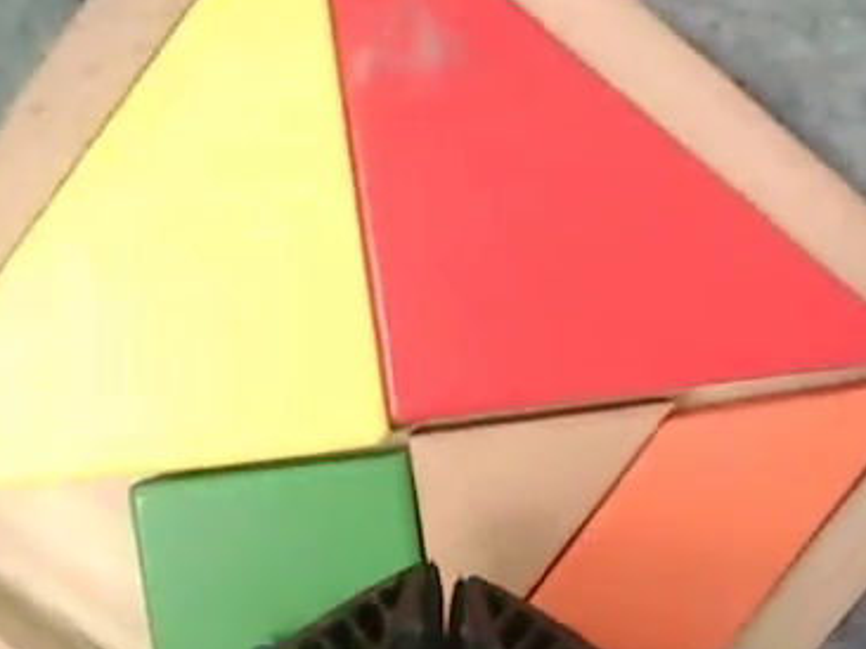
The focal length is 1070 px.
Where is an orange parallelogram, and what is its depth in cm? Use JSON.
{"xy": [732, 503], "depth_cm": 14.1}
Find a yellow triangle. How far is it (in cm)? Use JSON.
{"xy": [150, 316], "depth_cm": 13.3}
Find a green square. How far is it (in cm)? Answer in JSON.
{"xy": [270, 564], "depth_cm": 13.9}
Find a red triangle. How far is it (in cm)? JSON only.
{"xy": [554, 219], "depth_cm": 13.4}
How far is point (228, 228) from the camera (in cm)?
13.2
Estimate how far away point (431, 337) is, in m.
0.135
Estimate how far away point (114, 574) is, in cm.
14.6
